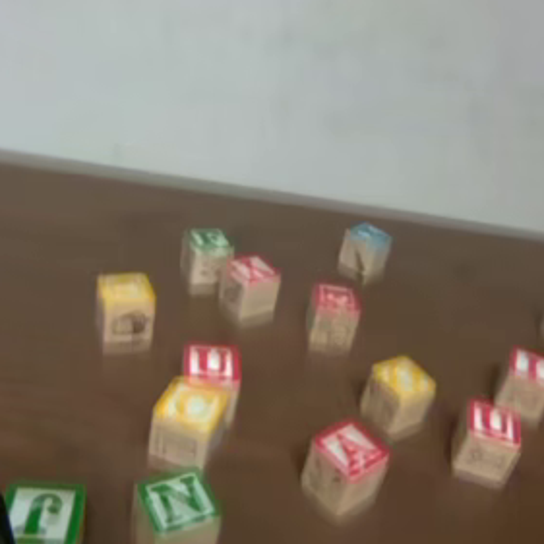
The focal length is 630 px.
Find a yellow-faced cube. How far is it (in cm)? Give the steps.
Pixel: (124, 289)
Endpoints: (125, 273), (125, 351)
Size in the image = 351 - 273 = 78 px
Actual size: about 4.8 cm
Distance from the camera = focal length * actual size / size in the image = 630 * 4.8 / 78 = 38.8 cm
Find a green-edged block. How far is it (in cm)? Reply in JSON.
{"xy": [43, 502], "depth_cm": 24.9}
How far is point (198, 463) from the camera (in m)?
0.314
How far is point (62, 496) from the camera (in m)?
0.254
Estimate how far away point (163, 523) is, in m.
0.254
